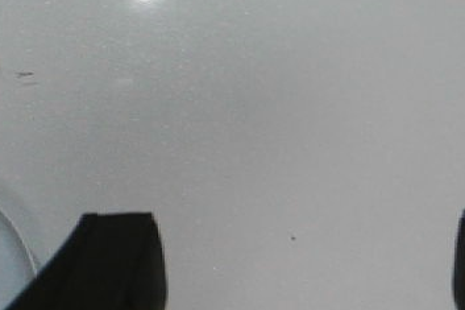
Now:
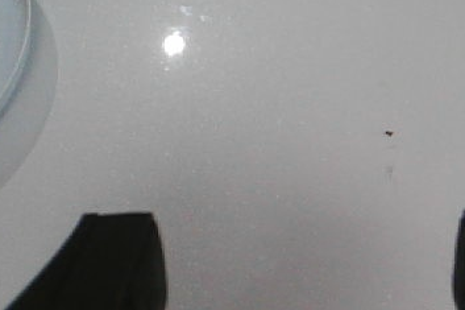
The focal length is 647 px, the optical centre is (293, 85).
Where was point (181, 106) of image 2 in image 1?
out of view
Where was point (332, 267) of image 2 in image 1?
out of view
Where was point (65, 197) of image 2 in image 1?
out of view
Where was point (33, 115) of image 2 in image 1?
out of view
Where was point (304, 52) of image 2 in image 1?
out of view
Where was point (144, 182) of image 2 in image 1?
out of view
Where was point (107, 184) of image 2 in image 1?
out of view
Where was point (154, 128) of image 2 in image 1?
out of view
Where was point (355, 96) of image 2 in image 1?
out of view
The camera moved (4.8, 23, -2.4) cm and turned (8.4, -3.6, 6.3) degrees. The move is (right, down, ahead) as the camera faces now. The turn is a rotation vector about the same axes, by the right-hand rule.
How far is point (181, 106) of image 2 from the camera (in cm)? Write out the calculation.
Same point in image 1: out of view, so can't triangulate
Estimated depth ≈ 34.9 cm
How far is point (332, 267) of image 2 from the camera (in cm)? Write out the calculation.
Same point in image 1: out of view, so can't triangulate
Estimated depth ≈ 30.8 cm
